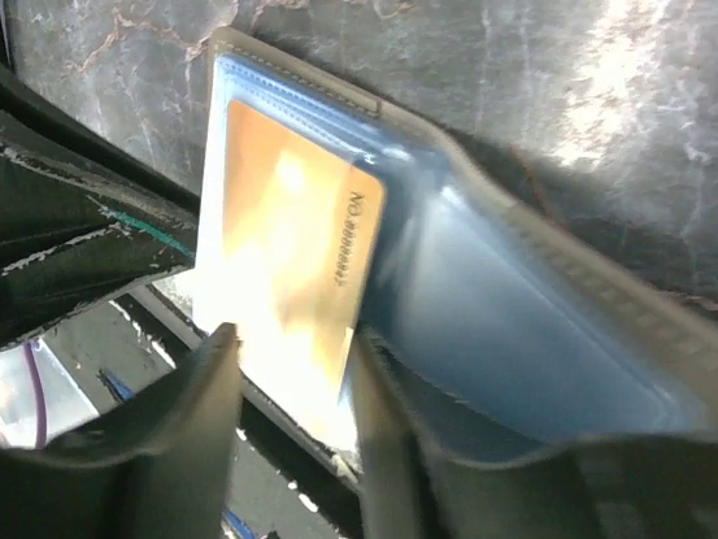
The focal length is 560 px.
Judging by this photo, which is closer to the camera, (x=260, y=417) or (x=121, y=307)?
(x=260, y=417)

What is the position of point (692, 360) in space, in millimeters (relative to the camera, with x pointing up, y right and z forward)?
(-14, 52, 93)

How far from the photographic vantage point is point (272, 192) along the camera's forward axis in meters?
0.14

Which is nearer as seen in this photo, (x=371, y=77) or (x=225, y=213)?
(x=371, y=77)

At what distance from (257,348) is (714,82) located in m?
0.12

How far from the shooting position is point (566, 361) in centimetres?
10.1

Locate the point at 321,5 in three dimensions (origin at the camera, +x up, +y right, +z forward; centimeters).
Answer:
(6.2, -0.9, 13.1)

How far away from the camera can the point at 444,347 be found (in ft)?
0.39

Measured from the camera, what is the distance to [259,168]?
0.14 m

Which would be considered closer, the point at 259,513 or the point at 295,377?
the point at 295,377

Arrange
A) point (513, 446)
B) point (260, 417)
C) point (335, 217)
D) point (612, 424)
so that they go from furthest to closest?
point (260, 417), point (335, 217), point (612, 424), point (513, 446)

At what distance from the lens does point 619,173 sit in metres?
0.10

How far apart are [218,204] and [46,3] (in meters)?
0.16

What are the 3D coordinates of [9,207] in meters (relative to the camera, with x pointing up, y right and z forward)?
(0.016, -0.090, 0.135)

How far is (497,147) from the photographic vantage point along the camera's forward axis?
0.372ft

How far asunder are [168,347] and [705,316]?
0.731 ft

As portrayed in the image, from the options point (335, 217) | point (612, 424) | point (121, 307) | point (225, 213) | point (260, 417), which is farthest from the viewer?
point (121, 307)

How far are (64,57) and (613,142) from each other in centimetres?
23.3

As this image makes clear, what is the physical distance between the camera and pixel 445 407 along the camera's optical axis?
91 millimetres

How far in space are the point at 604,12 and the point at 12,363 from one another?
621mm

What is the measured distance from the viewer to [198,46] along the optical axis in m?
0.17

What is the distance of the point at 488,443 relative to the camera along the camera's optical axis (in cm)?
7.4

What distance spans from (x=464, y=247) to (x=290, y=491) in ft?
0.49
